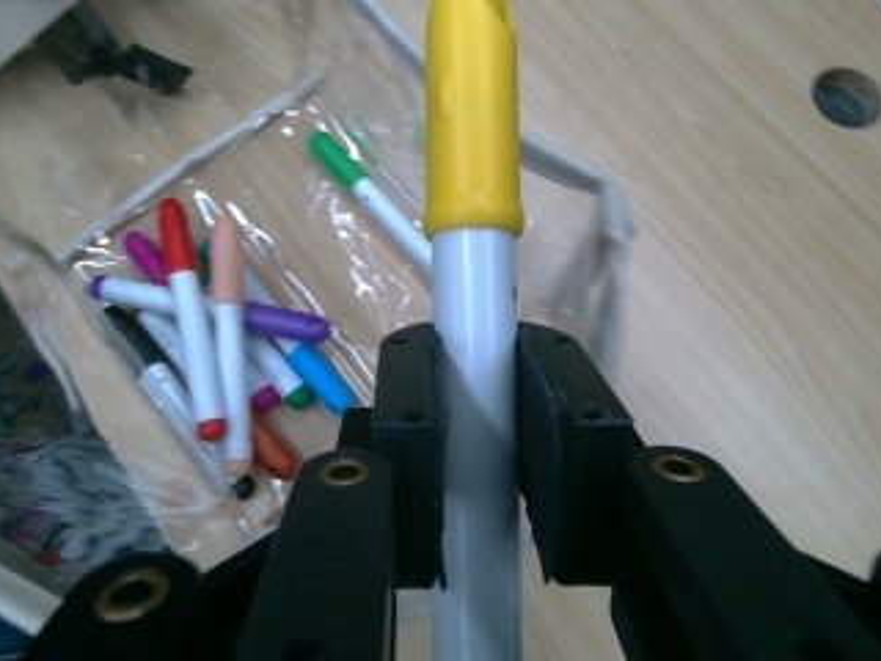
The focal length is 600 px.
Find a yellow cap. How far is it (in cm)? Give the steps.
Location: (469, 125)
Edges: (428, 119), (518, 119)
Size in the image = 518 - 428 = 90 px
Actual size ≈ 1.8 cm
Depth = focal length × actual size / size in the image = 600 × 1.8 / 90 = 12.0 cm
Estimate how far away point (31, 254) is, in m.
0.358
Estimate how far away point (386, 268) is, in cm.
36.2
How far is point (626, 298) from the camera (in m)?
0.363
